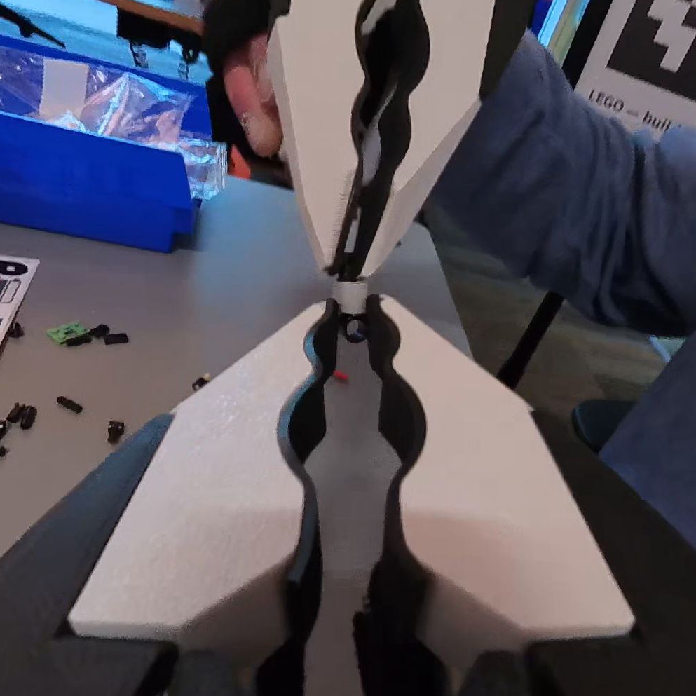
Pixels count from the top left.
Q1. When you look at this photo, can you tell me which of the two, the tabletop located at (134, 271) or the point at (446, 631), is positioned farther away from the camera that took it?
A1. tabletop located at (134, 271)

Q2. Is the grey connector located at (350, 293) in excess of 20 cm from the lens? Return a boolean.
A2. false

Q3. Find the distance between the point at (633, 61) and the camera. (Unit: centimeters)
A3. 61.7

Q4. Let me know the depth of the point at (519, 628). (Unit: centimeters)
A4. 6.2

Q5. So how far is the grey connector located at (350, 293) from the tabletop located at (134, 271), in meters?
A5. 0.399

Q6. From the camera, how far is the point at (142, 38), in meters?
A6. 1.649

